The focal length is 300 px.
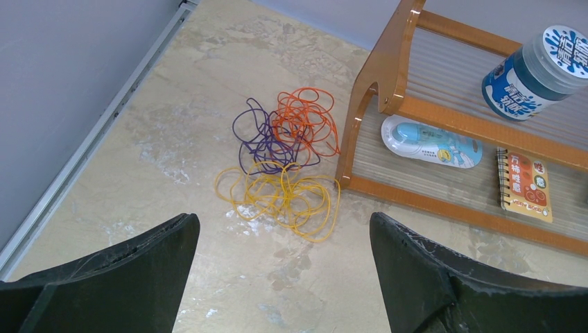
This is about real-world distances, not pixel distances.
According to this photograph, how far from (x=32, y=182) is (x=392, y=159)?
47.6 cm

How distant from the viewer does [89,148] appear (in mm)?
391

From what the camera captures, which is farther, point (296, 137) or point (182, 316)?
point (296, 137)

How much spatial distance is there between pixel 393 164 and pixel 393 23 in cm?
19.5

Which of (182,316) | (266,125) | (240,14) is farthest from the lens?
(240,14)

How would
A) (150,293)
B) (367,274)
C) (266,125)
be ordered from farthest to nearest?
(266,125) > (367,274) > (150,293)

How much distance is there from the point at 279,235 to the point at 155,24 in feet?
1.285

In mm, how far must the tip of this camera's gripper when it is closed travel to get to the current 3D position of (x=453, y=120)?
231

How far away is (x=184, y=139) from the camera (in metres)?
0.407

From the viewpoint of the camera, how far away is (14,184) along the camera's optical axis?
34.1cm

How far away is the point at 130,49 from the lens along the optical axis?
0.447 meters

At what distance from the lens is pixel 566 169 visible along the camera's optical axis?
1.646 feet

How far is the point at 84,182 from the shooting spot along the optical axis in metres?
0.366

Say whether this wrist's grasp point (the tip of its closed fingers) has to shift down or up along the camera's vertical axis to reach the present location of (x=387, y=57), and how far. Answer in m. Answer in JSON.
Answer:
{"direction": "up", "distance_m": 0.152}

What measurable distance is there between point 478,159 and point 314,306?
0.327 metres

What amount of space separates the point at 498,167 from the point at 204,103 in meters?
0.452

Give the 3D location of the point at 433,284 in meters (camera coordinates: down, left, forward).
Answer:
(0.031, -0.037, 0.080)

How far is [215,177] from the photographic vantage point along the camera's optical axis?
396 mm

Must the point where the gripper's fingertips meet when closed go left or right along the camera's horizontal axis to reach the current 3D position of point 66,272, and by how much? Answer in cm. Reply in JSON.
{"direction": "left", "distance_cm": 4.9}

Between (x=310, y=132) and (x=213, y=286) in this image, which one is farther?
(x=310, y=132)

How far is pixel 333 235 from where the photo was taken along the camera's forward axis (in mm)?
398

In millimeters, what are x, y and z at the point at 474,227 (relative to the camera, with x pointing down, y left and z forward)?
(87, -261, 438)

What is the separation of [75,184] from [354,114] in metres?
0.369

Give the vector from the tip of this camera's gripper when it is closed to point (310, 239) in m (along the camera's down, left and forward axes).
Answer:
(0.067, -0.024, 0.242)

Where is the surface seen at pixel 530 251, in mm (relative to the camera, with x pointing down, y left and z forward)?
(123, -347, 441)

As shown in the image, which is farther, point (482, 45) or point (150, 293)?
point (482, 45)

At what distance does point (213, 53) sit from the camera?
1.512ft
